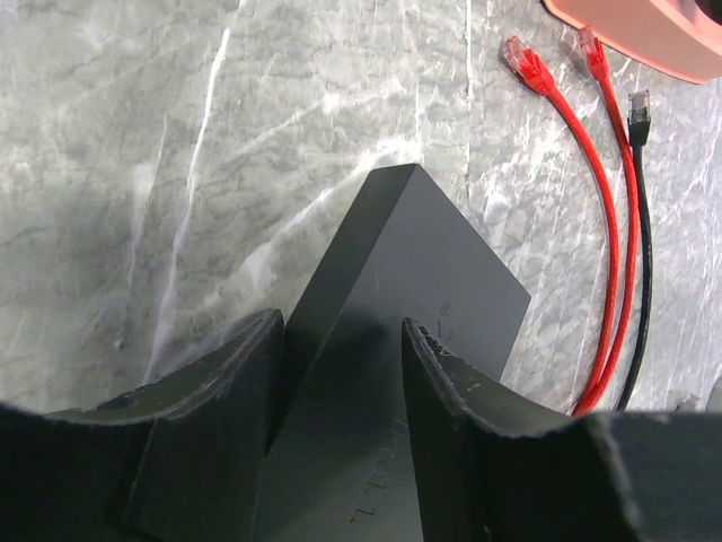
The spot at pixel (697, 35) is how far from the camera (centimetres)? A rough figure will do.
31cm
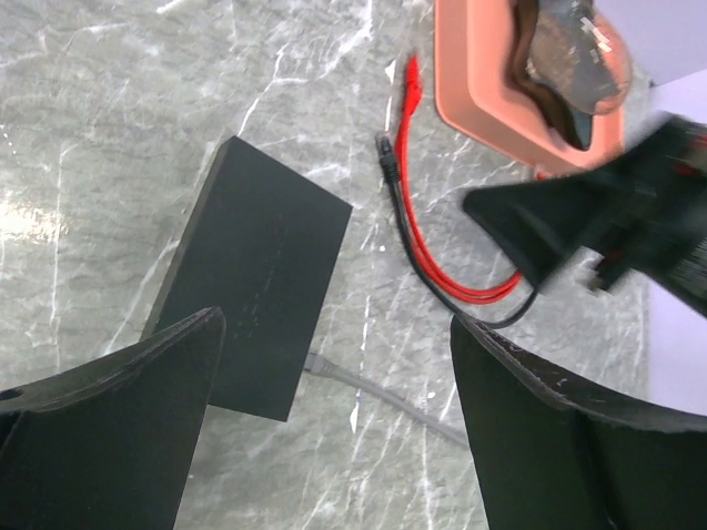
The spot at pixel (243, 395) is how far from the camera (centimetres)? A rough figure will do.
26cm
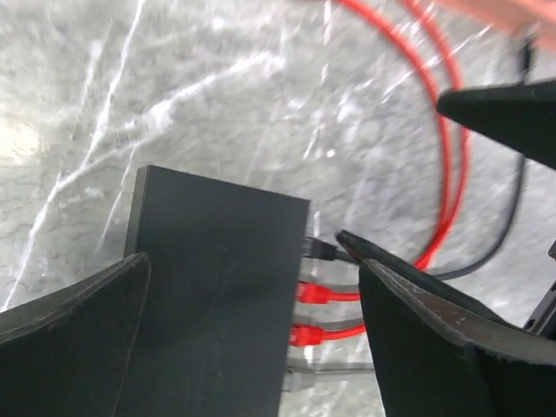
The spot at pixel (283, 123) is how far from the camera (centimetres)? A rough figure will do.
26cm
